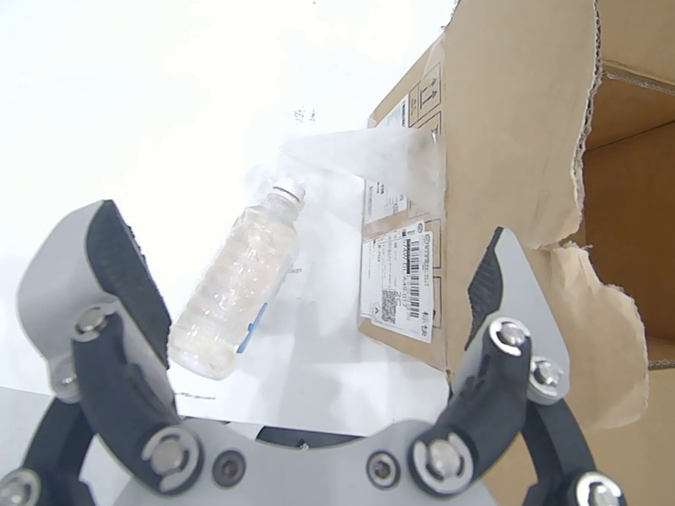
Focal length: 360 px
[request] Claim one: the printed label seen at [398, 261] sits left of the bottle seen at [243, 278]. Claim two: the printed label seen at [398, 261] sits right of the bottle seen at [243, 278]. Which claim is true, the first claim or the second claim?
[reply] the second claim
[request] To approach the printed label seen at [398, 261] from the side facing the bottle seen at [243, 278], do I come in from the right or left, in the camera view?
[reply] left
